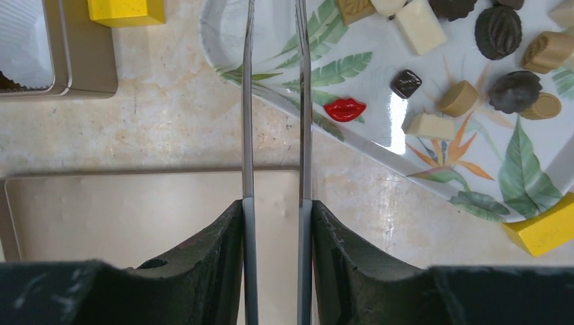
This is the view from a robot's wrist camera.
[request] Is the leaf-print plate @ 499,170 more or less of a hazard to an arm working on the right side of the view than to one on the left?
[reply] More.
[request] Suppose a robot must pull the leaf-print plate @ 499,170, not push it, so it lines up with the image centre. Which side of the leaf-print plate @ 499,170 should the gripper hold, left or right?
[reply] Left.
